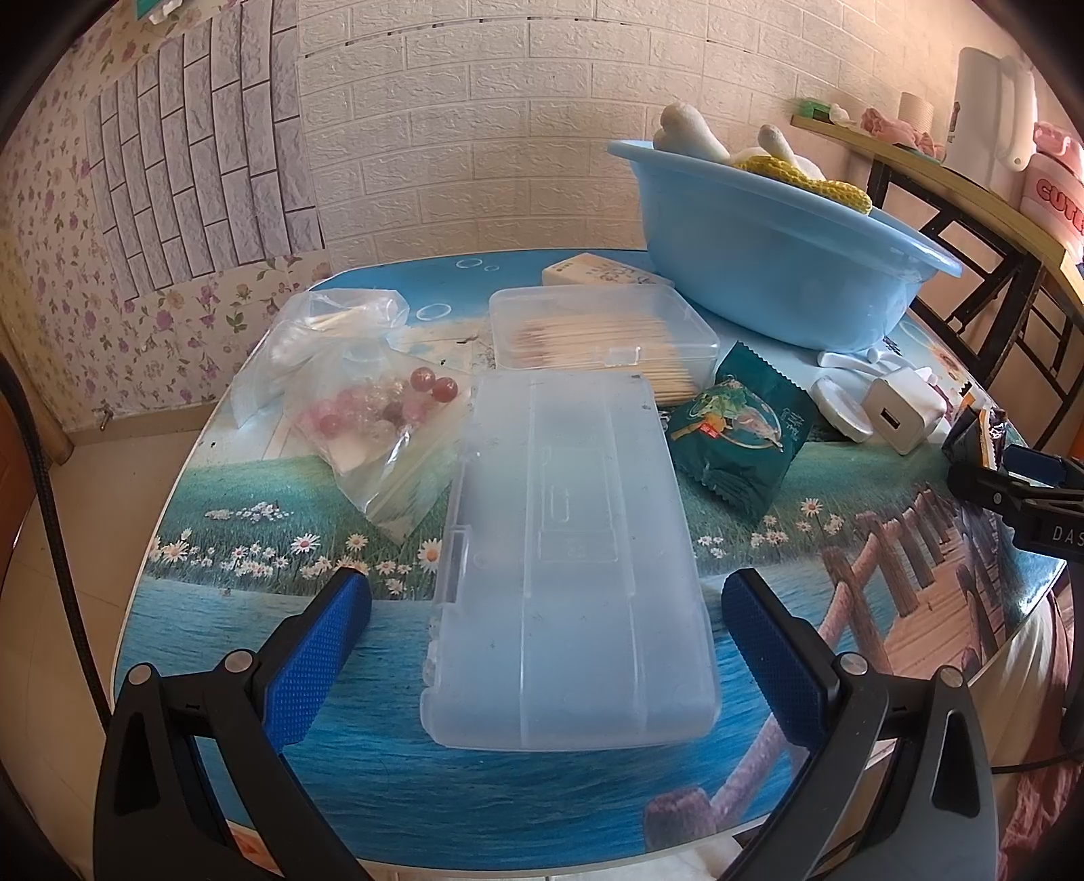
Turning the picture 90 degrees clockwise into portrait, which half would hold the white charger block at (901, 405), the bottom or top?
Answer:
bottom
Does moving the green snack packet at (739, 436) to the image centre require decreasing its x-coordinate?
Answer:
yes
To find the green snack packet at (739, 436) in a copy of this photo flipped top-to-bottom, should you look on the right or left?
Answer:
right
